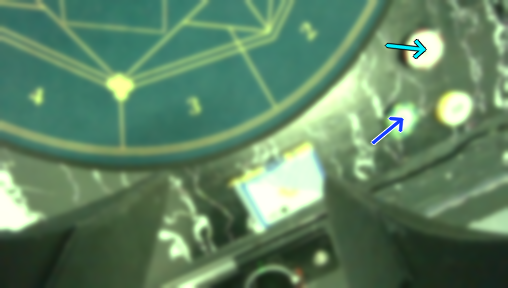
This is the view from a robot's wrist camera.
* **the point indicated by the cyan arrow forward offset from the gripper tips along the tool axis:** 187 mm.
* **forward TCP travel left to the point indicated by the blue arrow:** 141 mm.
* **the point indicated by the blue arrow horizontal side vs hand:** Right.
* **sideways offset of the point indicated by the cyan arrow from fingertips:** 200 mm to the right.
